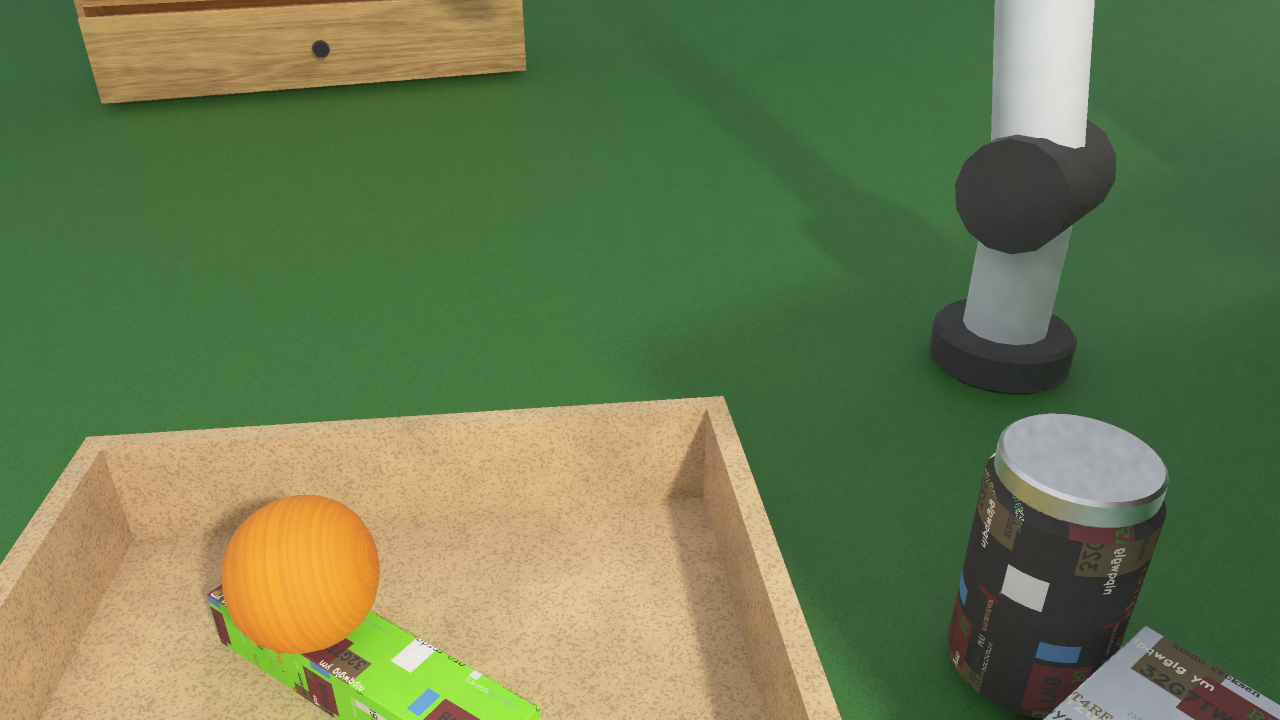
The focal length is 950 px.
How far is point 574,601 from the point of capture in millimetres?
566

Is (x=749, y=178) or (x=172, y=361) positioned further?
(x=749, y=178)

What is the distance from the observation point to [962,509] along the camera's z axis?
64.6 cm

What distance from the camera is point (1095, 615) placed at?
0.45 meters

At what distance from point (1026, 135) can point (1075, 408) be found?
22.0 cm

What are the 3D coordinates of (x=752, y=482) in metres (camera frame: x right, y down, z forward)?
(0.065, 0.071, 0.549)

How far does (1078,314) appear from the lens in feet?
2.94

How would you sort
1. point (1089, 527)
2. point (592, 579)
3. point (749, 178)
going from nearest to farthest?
point (1089, 527) → point (592, 579) → point (749, 178)

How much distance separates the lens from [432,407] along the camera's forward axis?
0.76 metres

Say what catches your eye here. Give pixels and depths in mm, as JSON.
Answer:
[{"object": "jar", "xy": [1054, 558], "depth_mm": 442}]

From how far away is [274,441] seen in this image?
59.1 cm

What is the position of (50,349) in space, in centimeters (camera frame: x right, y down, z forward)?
(-51.8, -0.9, 83.8)

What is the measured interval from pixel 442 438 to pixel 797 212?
2.113ft

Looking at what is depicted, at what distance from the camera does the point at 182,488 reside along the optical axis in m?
0.60

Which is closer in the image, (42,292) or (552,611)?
(552,611)

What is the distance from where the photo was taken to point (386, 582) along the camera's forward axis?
1.904 feet

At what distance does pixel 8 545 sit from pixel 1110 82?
5.633 ft

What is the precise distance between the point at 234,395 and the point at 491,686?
1.381ft
